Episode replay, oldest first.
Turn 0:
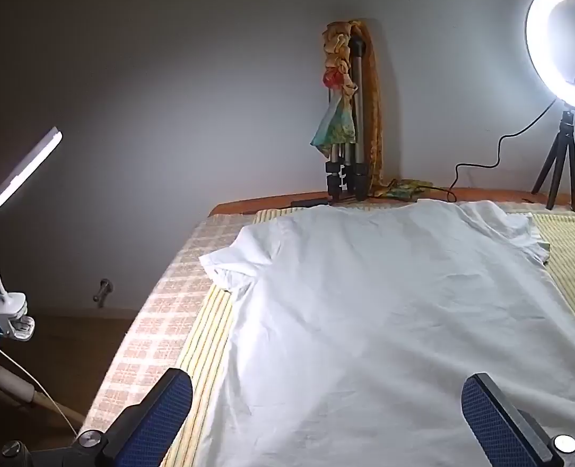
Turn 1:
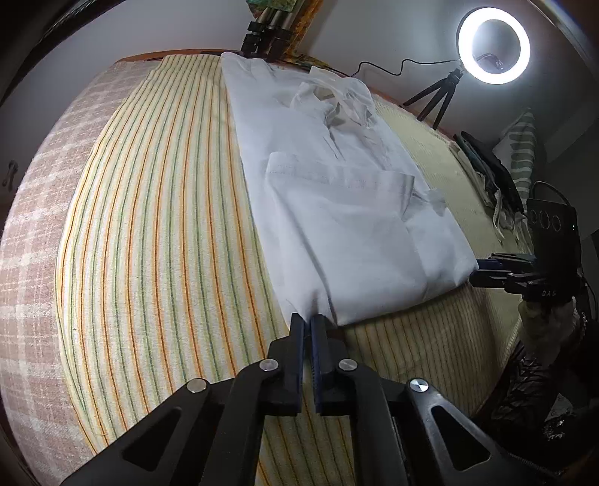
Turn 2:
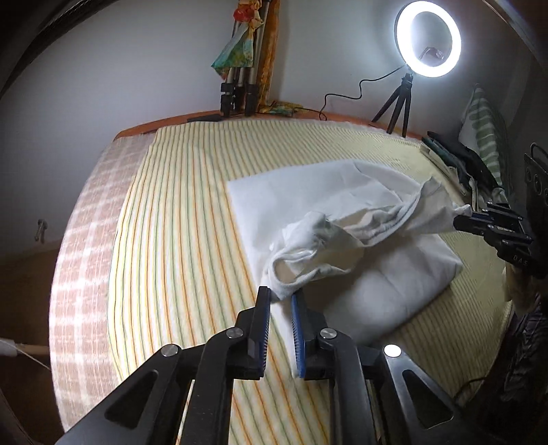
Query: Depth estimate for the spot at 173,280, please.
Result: 16.0 centimeters.
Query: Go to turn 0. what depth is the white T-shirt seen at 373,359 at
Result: 27.2 centimeters.
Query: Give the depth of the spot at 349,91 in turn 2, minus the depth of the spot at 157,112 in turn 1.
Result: 28.5 centimeters.
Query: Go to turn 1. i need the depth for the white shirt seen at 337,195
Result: 16.1 centimeters.
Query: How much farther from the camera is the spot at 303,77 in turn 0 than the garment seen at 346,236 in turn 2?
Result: 42.1 centimeters.
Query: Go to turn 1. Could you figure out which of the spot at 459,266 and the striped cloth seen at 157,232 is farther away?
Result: The spot at 459,266.
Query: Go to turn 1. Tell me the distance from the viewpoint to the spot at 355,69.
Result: 38.6 centimeters.
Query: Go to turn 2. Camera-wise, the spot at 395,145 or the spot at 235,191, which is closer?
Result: The spot at 235,191.
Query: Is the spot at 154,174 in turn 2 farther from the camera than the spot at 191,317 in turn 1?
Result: Yes.
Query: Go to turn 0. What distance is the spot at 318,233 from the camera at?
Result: 48.8 centimeters.
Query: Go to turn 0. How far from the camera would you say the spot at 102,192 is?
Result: 74.2 centimeters.
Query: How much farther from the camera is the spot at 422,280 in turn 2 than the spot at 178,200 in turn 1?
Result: 3.7 centimeters.
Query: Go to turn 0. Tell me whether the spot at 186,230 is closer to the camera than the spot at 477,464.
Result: No.
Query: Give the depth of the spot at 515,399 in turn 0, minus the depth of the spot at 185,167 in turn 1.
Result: 5.4 centimeters.
